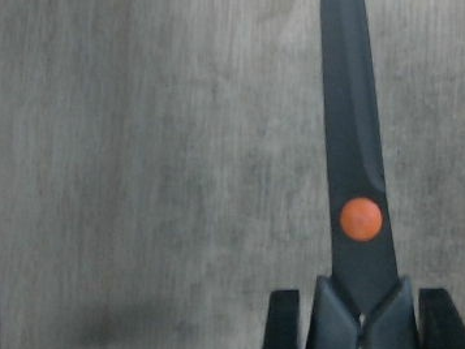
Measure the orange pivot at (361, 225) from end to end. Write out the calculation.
Real size ≈ 1.0 cm
Edges: (361, 198), (361, 241)
Apparent size = 241 - 198 = 43 px
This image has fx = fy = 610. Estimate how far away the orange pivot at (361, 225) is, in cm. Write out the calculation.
Distance from the camera = focal length × real size / apparent size = 610 × 1.0 / 43 = 14.2 cm
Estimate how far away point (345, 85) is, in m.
0.16
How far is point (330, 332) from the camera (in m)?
0.14
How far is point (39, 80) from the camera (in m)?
0.19
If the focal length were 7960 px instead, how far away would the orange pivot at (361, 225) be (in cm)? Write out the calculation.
Distance from the camera = focal length × real size / apparent size = 7960 × 1.0 / 43 = 185.1 cm
